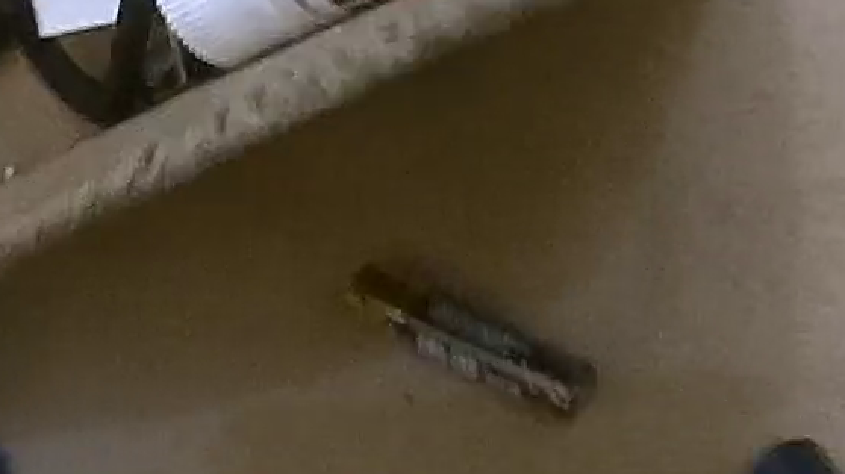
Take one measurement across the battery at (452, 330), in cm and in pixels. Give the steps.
Actual span ~ 4.3 cm
Opposite edges: (351, 283), (592, 397)
Span in the image = sqrt((592 - 351)**2 + (397 - 283)**2) = 267 px
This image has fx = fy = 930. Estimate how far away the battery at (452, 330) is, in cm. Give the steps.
Distance from the camera = focal length * actual span / span in the image = 930 * 4.3 / 267 = 15.0 cm
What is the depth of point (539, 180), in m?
0.142
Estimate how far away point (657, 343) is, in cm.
13.3
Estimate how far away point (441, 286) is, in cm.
15.1
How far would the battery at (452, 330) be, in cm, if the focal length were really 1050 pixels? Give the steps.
Distance from the camera = focal length * actual span / span in the image = 1050 * 4.3 / 267 = 16.9 cm
